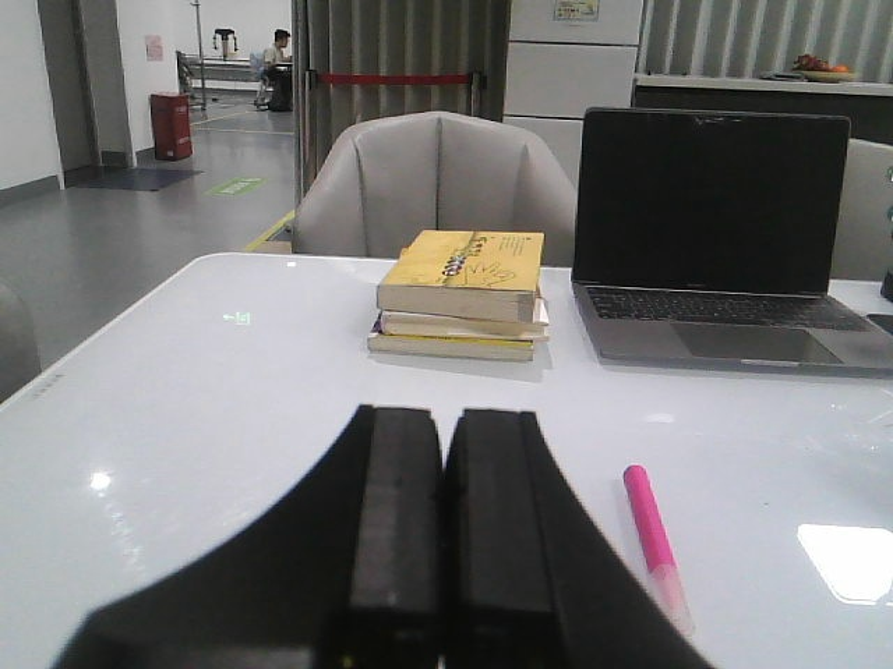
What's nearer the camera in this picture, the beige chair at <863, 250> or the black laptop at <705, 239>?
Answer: the black laptop
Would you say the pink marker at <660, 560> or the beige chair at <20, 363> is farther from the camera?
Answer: the beige chair
